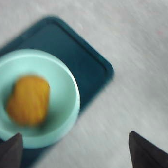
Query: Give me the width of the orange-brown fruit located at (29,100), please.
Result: 5.5 centimeters
